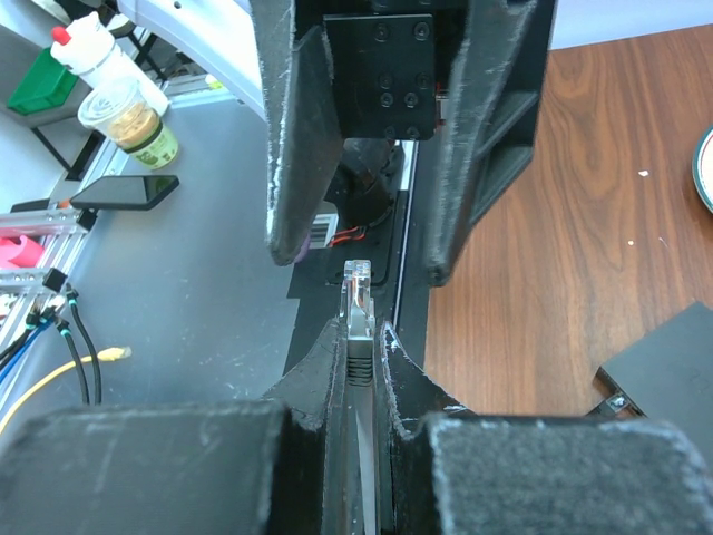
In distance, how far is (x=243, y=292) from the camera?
1.748 feet

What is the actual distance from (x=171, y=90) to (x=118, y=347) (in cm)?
50.3

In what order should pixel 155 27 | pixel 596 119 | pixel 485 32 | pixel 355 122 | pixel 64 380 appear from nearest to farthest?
pixel 485 32 < pixel 355 122 < pixel 155 27 < pixel 596 119 < pixel 64 380

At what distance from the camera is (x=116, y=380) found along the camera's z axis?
525 millimetres

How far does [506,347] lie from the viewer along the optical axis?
41.3 cm

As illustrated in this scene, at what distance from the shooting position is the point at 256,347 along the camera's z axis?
0.489m

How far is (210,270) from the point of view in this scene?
567mm

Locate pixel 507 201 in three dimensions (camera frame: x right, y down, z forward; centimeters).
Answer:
(15.9, -8.2, 49.1)

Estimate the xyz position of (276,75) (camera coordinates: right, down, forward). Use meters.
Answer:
(-0.027, -0.062, 0.135)

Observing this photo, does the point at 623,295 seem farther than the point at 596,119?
No

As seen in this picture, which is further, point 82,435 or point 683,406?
point 683,406

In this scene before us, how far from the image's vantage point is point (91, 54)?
24.49 inches

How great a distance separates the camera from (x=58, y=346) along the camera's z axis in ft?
1.917

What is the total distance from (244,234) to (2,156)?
1.216 meters

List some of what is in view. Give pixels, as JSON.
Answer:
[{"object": "clear plug", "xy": [357, 299]}]

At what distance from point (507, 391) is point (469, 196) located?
0.311 m

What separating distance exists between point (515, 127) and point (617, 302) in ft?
1.018

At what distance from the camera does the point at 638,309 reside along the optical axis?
1.288 ft
